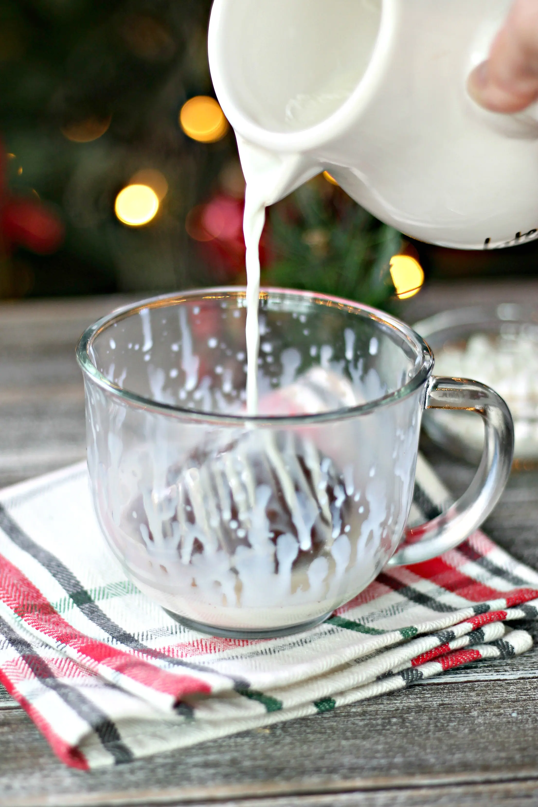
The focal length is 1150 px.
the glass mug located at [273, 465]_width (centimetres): 12.6
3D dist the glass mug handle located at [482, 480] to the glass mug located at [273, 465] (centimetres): 6.9
